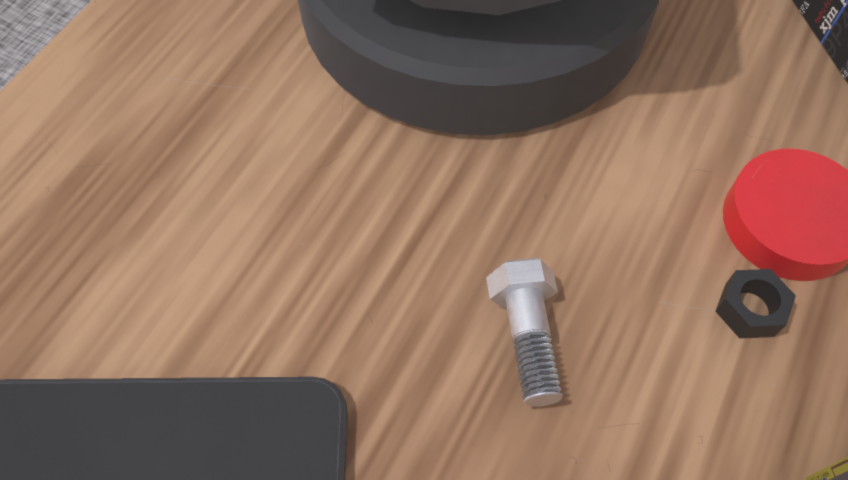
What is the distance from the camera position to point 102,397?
0.231 m

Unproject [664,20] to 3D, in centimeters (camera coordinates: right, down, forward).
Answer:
(9.6, -8.8, 31.3)

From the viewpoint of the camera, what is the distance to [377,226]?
268 millimetres

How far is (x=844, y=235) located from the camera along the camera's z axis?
25.1 cm

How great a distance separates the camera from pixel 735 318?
24.4 cm

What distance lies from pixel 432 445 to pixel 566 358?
0.050 meters

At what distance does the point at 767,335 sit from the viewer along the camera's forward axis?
24.6 centimetres

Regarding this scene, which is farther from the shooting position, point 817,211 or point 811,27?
point 811,27

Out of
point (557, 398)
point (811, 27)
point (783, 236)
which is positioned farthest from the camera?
point (811, 27)

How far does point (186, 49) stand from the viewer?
307 mm

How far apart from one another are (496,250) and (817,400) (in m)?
0.109

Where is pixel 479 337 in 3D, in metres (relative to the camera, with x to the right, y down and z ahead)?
(0.018, 0.031, 0.248)

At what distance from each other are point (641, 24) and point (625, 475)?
15.0cm

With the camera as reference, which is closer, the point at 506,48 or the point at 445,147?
the point at 506,48

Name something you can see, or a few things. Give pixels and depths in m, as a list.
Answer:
- bolt (529, 325): 0.234 m

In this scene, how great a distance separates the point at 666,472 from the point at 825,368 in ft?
0.206

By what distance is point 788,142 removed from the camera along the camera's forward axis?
0.933 feet

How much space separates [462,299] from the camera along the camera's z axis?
25.5 centimetres
